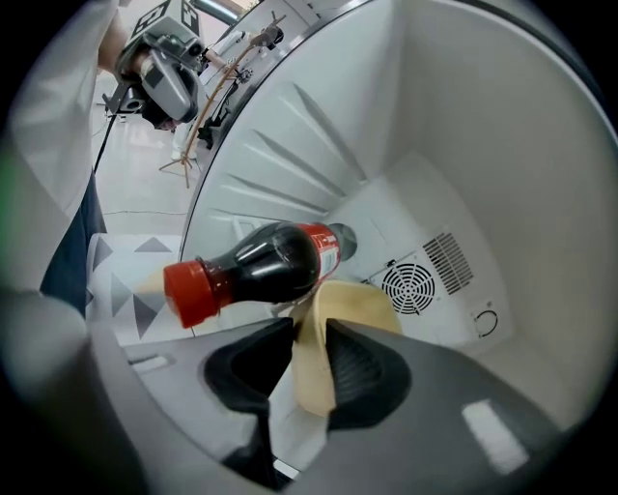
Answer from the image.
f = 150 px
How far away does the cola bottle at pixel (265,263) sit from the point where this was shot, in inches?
Somewhere near 3.0 inches.
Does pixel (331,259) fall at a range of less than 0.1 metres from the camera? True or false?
False
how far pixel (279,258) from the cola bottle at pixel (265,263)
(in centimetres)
roughly 0.9 centimetres
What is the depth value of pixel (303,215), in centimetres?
Depth: 21.4 centimetres.
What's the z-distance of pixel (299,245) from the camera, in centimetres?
That's 9.2 centimetres.
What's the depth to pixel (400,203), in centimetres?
It's roughly 19.7 centimetres from the lens.
